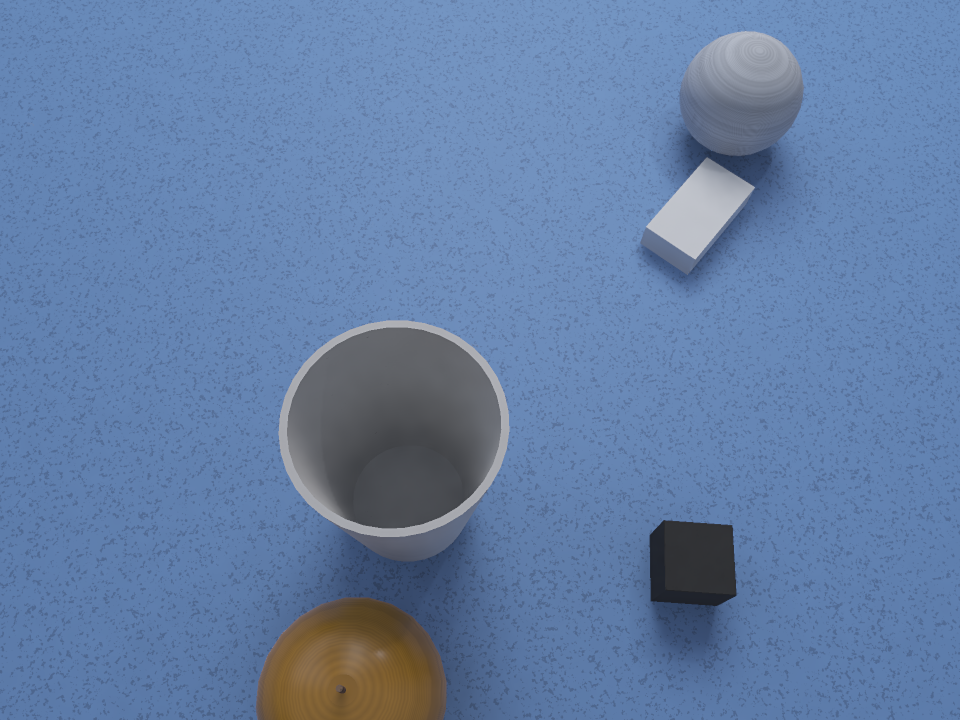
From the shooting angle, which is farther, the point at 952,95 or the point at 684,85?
the point at 952,95

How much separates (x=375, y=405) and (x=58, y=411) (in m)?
0.172

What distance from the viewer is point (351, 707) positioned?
308 mm

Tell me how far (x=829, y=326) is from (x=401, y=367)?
24.4 cm

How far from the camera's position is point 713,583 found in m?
0.368

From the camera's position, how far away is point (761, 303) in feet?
1.512

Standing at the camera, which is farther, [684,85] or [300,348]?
[684,85]

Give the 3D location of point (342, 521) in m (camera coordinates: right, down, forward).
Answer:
(-0.048, 0.056, 0.296)

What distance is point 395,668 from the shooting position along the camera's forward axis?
31.7 centimetres

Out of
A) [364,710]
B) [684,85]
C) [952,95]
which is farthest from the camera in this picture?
[952,95]

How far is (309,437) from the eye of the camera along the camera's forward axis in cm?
33.7

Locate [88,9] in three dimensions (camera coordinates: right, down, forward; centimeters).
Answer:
(-24.7, -22.1, 53.5)

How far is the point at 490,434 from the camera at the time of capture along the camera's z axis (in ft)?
1.101

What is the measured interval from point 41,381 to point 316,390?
0.187 metres

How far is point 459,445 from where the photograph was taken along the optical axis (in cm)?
39.0

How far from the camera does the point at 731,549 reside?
0.374m

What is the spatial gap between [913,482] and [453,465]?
229mm

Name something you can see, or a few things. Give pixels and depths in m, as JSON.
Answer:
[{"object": "ball", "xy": [741, 93], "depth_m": 0.446}, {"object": "cube", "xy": [692, 563], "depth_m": 0.371}]
